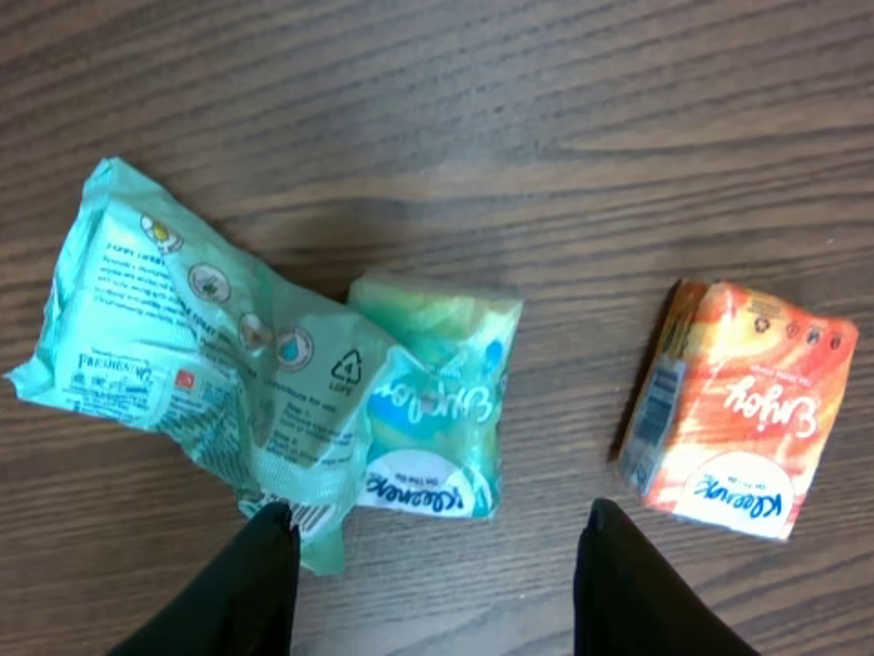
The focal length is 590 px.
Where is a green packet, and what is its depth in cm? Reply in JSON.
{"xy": [190, 348], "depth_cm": 17.4}
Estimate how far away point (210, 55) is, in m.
0.185
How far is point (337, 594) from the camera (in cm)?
22.1
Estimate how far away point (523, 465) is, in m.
0.215
